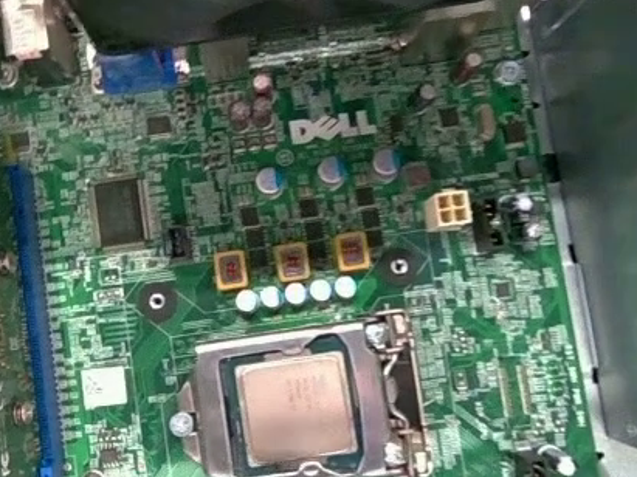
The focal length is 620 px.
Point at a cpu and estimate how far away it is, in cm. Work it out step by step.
Position in the image: (290, 408)
Edge pixels: (242, 417), (349, 400)
Size in the image = sqrt((349 - 242)**2 + (417 - 400)**2) = 108 px
Real size ~ 3.2 cm
Depth = focal length * real size / size in the image = 620 * 3.2 / 108 = 18.4 cm
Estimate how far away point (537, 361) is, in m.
0.185
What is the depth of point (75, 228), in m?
0.192
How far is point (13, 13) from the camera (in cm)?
17.1
